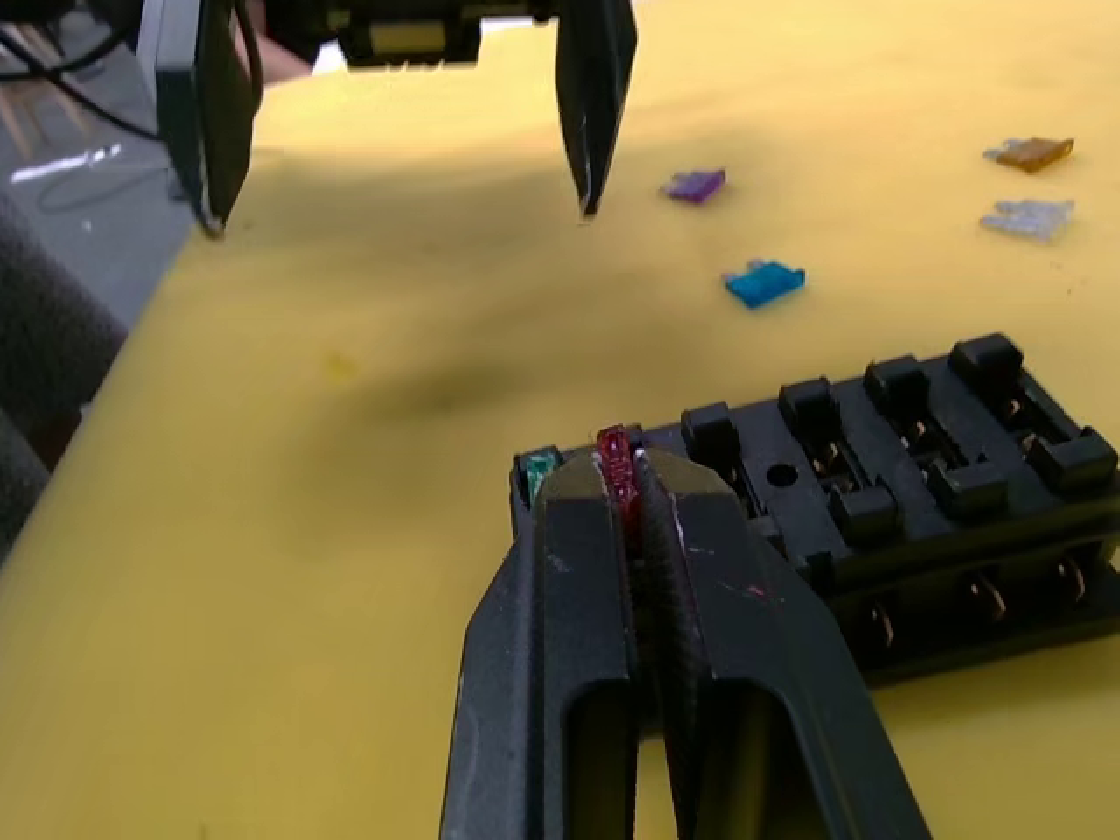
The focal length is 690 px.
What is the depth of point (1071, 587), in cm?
12.1
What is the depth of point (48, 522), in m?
0.200
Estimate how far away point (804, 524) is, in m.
0.116
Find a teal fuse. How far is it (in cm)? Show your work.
Location: (765, 282)
Endpoints: (732, 295), (793, 267)
Apparent span = √((793 − 732)² + (295 − 267)²) = 67 px
Physical span ≈ 2.2 cm
Distance = focal length × physical span / apparent span = 690 × 2.2 / 67 = 22.7 cm
